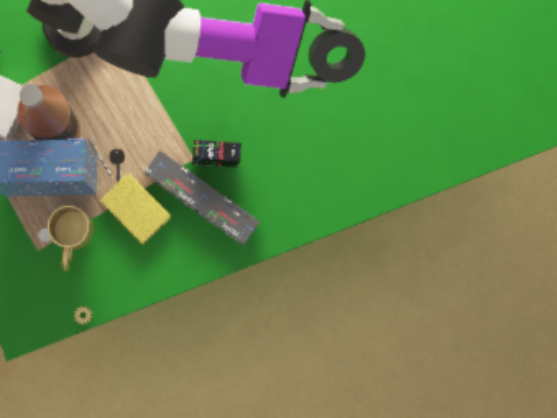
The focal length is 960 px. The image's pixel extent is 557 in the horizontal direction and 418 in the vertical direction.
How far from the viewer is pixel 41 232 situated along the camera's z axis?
1566 millimetres

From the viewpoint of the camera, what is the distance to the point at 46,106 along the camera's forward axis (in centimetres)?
134.4

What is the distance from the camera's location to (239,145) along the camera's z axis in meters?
1.53

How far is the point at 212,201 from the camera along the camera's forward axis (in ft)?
5.12

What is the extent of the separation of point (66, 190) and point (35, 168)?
125 mm

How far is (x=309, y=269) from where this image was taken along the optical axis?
2286 millimetres

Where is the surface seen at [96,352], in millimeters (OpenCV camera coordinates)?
(-421, 333, 2222)

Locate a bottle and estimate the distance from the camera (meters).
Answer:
(46, 114), 1.357 meters

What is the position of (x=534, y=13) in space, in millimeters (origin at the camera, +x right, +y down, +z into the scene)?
(433, -333, 1680)

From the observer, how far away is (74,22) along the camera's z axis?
1397mm

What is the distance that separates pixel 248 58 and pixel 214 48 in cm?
4.8

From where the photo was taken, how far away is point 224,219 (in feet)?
5.12

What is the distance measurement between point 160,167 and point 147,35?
0.45 meters

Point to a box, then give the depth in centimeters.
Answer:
[201, 198], 156.1 centimeters

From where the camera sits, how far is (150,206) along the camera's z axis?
156.1 centimetres
